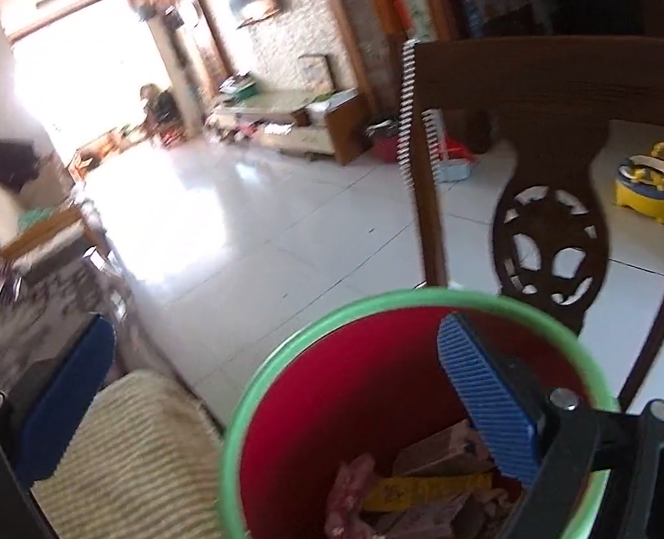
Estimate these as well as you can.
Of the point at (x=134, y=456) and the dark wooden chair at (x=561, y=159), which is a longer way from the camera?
the dark wooden chair at (x=561, y=159)
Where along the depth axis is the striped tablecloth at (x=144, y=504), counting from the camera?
0.26m
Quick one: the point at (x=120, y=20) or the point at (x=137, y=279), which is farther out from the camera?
the point at (x=120, y=20)
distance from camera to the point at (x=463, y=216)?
1.73m
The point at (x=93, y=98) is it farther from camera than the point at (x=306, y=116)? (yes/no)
yes
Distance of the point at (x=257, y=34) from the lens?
2.94m
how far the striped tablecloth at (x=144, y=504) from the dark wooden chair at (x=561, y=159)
0.51m
